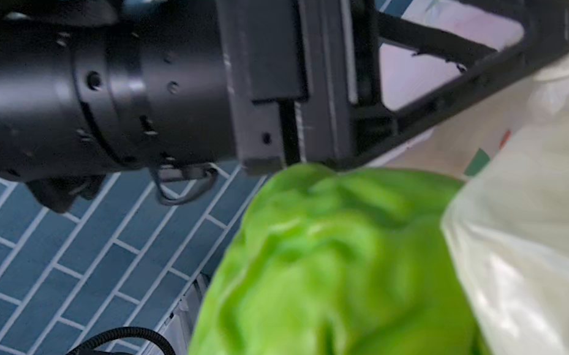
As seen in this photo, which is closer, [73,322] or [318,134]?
[318,134]

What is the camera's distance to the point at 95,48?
0.450ft

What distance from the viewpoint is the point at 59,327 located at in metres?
0.616

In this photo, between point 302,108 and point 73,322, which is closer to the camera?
point 302,108

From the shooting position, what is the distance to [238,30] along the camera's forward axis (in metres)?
0.123

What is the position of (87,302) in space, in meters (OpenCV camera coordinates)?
(-0.267, 0.168, 0.621)

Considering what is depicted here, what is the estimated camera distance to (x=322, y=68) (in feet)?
0.397

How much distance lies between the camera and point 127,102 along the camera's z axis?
137 millimetres

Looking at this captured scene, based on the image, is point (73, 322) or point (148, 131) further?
point (73, 322)

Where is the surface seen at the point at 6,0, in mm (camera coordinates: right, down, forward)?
(-77, -46, 139)

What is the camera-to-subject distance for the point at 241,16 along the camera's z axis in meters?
0.123

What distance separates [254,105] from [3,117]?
77 mm

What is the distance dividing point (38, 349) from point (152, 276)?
0.552 ft

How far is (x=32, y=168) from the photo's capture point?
0.156 m

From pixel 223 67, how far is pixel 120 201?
1.693 ft

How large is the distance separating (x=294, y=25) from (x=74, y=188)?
0.112m

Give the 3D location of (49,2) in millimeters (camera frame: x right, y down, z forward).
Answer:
(-69, -48, 145)

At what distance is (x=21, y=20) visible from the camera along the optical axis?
0.146 m

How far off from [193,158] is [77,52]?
0.042 m

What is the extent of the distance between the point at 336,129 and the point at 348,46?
0.023 metres

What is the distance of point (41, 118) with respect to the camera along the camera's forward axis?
142 mm
